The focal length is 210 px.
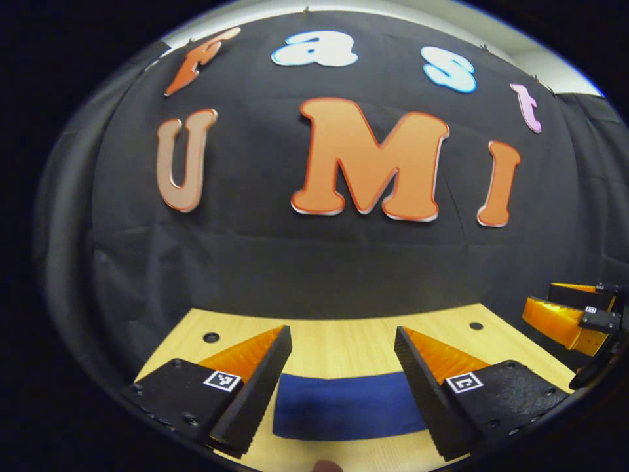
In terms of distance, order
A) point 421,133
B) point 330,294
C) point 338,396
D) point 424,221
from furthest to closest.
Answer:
point 330,294
point 424,221
point 421,133
point 338,396

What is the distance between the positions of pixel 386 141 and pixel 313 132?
18.2 cm

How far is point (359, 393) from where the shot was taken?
34.8cm

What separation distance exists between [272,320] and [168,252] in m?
0.460

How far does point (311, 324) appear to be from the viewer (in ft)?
2.207

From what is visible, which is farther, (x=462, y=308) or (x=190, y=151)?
(x=462, y=308)

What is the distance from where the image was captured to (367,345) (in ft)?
1.806

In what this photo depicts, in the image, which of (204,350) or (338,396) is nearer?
(338,396)

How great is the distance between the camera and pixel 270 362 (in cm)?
10.2

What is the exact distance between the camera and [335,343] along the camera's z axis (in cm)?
56.9

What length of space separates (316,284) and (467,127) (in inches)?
28.78

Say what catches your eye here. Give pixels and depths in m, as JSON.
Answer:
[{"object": "light wooden table", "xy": [345, 341], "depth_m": 0.578}]

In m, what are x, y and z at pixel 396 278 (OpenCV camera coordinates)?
(0.255, 0.155, 0.614)

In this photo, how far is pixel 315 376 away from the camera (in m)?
0.425

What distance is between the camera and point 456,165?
1.527 ft

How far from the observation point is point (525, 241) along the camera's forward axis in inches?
21.75

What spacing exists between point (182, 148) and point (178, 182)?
0.113 metres

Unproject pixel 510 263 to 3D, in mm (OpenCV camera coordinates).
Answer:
(825, 128, 594)
